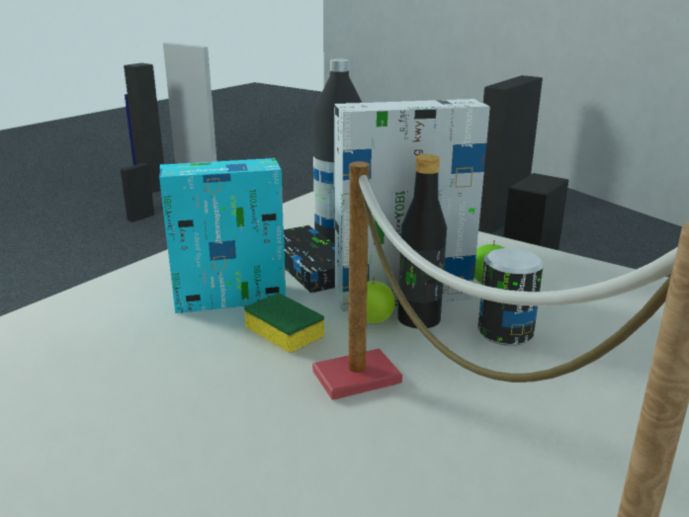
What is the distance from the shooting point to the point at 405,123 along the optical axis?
86.2 centimetres

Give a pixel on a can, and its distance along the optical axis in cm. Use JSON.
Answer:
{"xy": [509, 277], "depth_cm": 82.9}

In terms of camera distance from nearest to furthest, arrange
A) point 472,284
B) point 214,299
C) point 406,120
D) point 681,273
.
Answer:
point 681,273
point 472,284
point 406,120
point 214,299

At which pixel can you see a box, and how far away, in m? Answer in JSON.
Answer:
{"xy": [223, 232], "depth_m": 0.917}

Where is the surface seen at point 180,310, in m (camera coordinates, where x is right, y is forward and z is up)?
(-0.232, 0.948, -0.074)

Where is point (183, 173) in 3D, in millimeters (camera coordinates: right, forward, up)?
(-212, 883, 112)

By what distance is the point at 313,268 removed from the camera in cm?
101.0

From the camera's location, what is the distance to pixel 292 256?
41.37 inches

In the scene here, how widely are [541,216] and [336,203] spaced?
4.777 ft

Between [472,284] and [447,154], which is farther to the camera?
[447,154]

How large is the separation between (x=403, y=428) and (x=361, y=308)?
0.138m

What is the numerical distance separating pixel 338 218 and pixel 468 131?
0.685 feet

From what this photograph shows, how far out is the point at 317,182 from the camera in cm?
113.0

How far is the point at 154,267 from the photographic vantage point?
3.580 feet

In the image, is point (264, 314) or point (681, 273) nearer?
point (681, 273)

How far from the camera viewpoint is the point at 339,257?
0.942m

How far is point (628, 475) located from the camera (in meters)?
0.381

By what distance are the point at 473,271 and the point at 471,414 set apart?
0.285 metres

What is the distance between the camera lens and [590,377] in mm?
806

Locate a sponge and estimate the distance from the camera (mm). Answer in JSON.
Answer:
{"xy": [285, 322], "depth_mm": 860}

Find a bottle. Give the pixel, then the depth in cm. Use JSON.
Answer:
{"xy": [426, 242], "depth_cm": 85.9}
